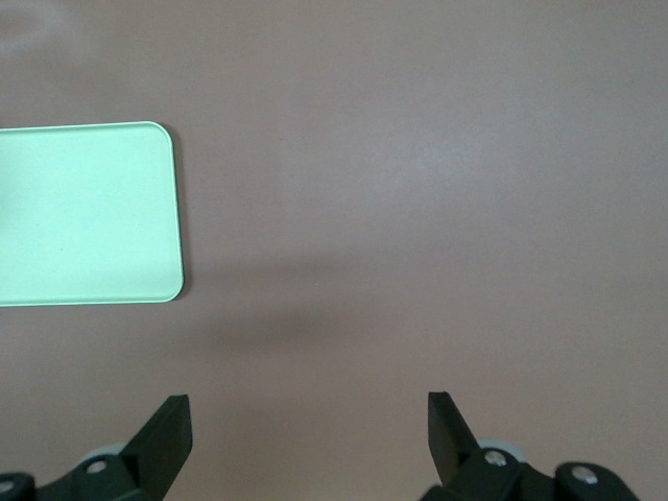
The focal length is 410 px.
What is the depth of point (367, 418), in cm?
62.2
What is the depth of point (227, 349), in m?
0.62
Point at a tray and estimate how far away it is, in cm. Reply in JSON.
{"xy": [89, 213], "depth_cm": 60.3}
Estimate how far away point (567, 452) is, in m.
0.61
